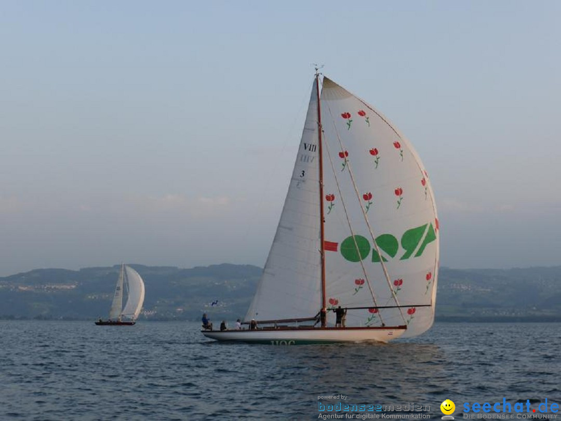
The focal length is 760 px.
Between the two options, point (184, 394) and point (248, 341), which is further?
point (248, 341)

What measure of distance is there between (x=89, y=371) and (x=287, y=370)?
11091 millimetres

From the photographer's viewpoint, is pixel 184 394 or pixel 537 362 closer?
pixel 184 394

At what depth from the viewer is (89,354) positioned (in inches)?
2140

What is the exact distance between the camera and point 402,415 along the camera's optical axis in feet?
82.8

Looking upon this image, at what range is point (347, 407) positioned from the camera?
87.0 feet

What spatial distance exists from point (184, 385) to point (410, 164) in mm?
21102

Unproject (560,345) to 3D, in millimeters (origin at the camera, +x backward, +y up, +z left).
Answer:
(-71312, -12570, -26132)

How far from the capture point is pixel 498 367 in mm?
41500

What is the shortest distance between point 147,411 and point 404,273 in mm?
24442

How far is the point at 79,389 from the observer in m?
32.6

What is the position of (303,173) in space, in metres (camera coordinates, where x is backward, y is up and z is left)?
(-48.84, 2.37, -1.48)

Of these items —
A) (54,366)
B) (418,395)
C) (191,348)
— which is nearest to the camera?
(418,395)

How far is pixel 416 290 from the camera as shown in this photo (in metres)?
47.2

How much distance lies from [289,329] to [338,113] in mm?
13941

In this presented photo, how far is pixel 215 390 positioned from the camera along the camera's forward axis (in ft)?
104

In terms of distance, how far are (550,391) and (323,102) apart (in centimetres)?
2435

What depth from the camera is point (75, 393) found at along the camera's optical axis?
102 ft

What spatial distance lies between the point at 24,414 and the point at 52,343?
50.4 metres

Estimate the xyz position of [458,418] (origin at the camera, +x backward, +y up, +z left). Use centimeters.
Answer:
(-2475, -673, -576)

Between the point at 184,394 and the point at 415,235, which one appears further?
the point at 415,235

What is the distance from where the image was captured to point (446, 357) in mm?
47125

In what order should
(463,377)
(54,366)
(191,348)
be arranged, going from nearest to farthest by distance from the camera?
(463,377), (54,366), (191,348)
